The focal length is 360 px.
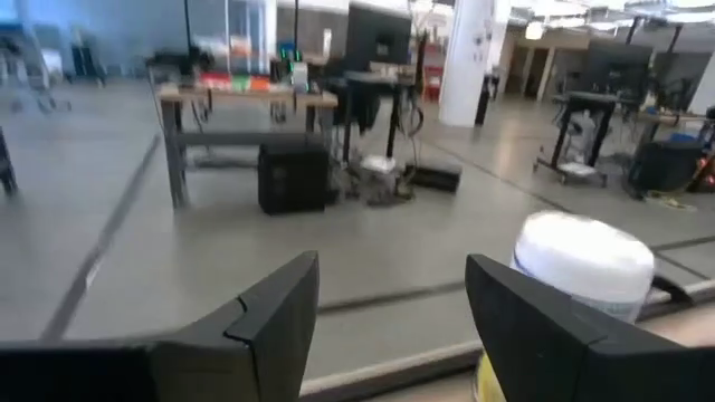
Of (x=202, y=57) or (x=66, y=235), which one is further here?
(x=202, y=57)

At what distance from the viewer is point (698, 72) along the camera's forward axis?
3.849 metres

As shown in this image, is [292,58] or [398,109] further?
[398,109]

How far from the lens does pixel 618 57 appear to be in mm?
3650

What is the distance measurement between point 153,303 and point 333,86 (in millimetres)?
1953

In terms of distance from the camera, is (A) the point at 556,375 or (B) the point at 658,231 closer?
(A) the point at 556,375

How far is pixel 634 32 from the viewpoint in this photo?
15.071ft

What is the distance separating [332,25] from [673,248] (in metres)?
3.826

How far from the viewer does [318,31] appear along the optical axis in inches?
162.63

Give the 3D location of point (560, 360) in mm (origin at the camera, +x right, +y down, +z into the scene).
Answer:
(36, 28, 64)

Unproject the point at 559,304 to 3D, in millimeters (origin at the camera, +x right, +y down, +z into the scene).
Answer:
(40, 20, 72)

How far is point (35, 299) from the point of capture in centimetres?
165.6

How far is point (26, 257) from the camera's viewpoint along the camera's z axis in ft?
6.341

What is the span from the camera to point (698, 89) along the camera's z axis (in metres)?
3.863

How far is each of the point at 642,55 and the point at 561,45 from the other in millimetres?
2419

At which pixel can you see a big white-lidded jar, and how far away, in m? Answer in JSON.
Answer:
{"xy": [582, 262], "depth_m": 0.255}

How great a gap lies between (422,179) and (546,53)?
4.290m

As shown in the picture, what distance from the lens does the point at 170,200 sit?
2670 mm
